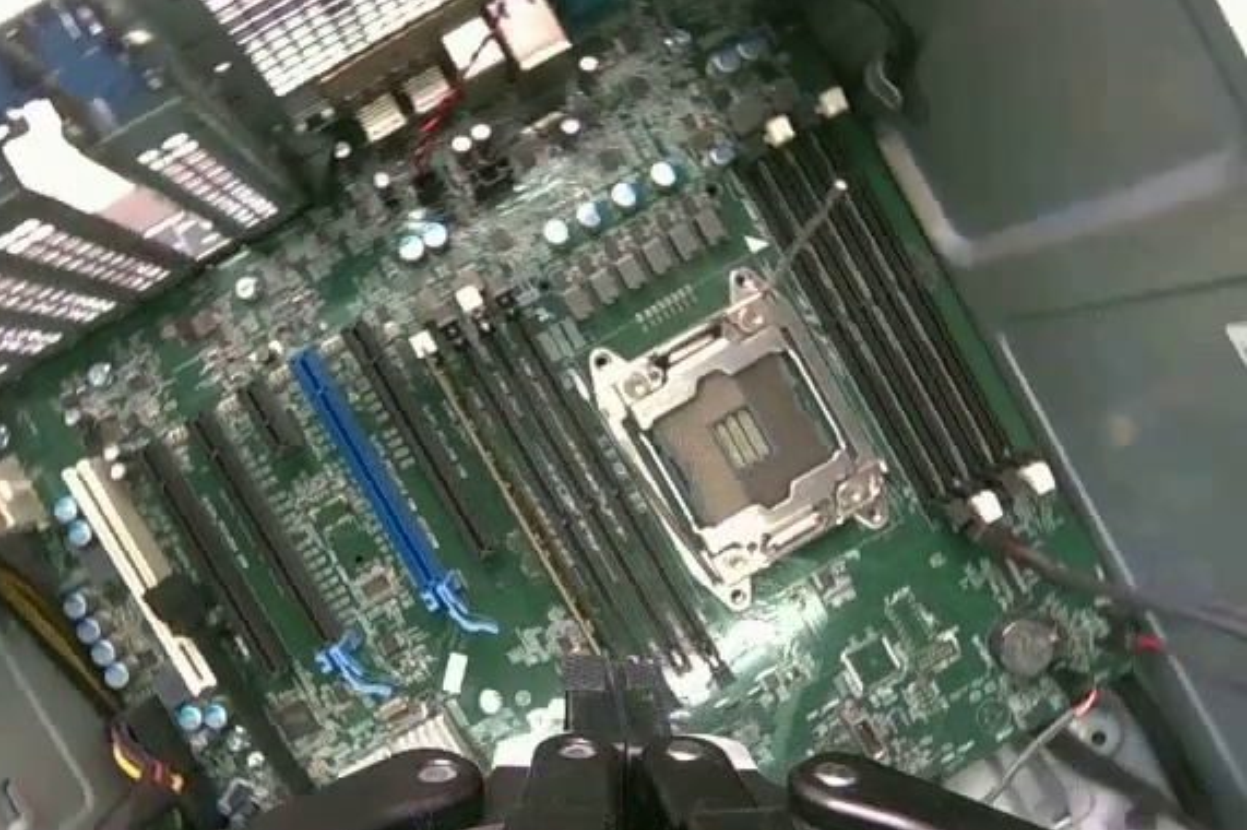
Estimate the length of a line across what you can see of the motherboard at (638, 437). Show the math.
Physical span ≈ 30.7 cm
Edges: (172, 711), (936, 263)
Span in pixels = √((936 − 172)² + (711 − 263)²) = 886 px
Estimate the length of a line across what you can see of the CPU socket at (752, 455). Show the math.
Physical span ≈ 8.3 cm
Edges: (682, 334), (803, 544)
Span in pixels = √((803 − 682)² + (544 − 334)²) = 242 px
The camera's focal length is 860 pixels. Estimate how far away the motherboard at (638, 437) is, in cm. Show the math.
Distance from the camera = focal length × physical span / span in pixels = 860 × 30.7 / 886 = 29.8 cm
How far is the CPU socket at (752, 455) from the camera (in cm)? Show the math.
Distance from the camera = focal length × physical span / span in pixels = 860 × 8.3 / 242 = 29.5 cm
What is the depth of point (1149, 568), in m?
0.283
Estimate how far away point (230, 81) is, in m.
0.231
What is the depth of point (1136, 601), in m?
0.285
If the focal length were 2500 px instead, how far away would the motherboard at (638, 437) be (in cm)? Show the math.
Distance from the camera = focal length × physical span / span in pixels = 2500 × 30.7 / 886 = 86.6 cm
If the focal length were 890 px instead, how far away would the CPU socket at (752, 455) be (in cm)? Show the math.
Distance from the camera = focal length × physical span / span in pixels = 890 × 8.3 / 242 = 30.5 cm
